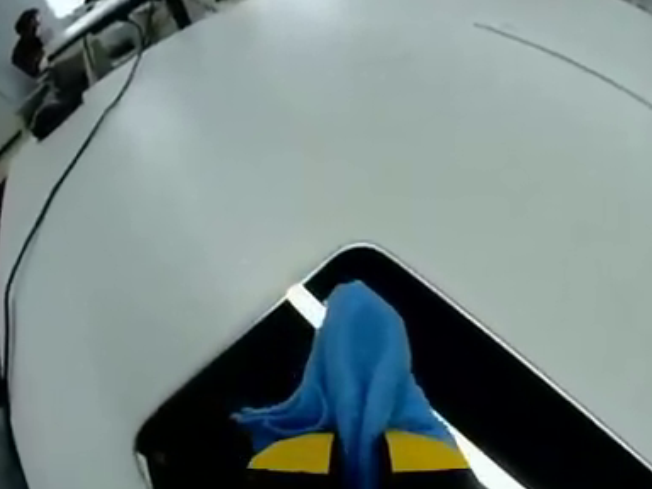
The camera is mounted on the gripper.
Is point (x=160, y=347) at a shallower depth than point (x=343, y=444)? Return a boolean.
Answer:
false
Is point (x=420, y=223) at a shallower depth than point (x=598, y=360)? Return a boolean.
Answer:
false
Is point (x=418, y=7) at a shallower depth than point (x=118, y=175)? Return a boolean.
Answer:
false
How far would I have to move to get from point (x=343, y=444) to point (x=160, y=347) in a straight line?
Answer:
Approximately 0.111 m.
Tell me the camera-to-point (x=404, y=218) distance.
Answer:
That's 0.180 m.
